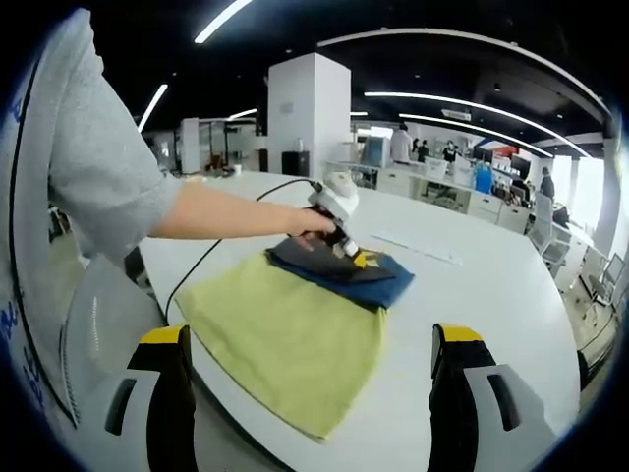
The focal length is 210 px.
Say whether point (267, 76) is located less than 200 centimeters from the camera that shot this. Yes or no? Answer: No.
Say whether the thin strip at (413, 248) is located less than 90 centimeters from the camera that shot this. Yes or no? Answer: Yes.
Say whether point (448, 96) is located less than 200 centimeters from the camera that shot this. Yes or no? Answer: No.
